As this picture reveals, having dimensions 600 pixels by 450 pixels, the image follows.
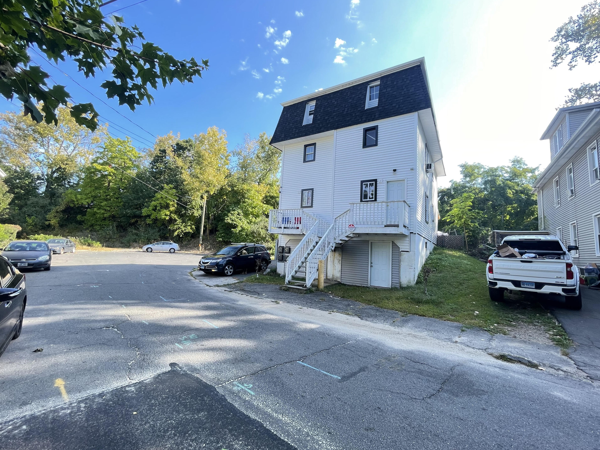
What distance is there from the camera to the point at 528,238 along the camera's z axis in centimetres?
904

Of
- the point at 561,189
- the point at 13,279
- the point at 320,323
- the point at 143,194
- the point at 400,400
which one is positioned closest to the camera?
the point at 400,400

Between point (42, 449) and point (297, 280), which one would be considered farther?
point (297, 280)

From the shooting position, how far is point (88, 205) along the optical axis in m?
37.1

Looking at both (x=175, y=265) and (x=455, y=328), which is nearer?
(x=455, y=328)

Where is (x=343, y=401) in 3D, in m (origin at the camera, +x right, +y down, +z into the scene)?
(0.49, 1.96, 3.00)

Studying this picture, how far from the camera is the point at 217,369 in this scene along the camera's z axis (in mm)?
3649

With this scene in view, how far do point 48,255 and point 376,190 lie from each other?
51.3 ft

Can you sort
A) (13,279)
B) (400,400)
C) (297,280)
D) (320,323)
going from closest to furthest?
1. (400,400)
2. (13,279)
3. (320,323)
4. (297,280)

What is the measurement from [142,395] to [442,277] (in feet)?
38.8

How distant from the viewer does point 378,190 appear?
12.7 metres

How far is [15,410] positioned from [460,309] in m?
9.32

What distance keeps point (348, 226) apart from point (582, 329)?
7.59 meters

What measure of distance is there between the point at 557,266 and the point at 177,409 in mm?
9073

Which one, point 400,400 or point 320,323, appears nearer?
point 400,400

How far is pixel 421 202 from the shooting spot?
13363 mm

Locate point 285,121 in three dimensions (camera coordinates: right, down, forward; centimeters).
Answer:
(-89, -624, 1616)

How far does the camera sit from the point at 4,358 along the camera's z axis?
376cm

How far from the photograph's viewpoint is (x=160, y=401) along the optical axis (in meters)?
2.85

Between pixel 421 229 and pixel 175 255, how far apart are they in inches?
911

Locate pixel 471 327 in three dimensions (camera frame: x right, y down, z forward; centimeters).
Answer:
(421, 252, 657)

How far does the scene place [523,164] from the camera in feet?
109

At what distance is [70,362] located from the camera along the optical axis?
369 cm
